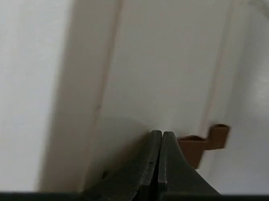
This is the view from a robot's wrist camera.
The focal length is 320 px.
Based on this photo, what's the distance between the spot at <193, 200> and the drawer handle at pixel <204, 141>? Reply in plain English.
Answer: The vector from the spot at <193, 200> to the drawer handle at pixel <204, 141> has a length of 19.0 cm.
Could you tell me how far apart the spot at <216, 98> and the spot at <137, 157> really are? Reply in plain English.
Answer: Measured point to point, the spot at <216, 98> and the spot at <137, 157> are 16.2 cm apart.
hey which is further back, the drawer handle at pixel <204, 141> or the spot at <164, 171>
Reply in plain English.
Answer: Of the drawer handle at pixel <204, 141> and the spot at <164, 171>, the one with the larger depth is the drawer handle at pixel <204, 141>.
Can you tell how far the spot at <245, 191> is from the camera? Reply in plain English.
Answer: The distance from the camera to the spot at <245, 191> is 29.8 cm.
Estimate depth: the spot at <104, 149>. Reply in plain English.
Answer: Measured from the camera, the spot at <104, 149> is 11.2 cm away.
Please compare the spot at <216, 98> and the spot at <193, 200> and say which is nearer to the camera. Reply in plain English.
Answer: Comparing how far the spot at <216, 98> and the spot at <193, 200> are from the camera, the nearer is the spot at <193, 200>.
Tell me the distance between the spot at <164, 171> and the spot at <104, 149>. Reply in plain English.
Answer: The straight-line distance between the spot at <164, 171> and the spot at <104, 149> is 2.7 cm.
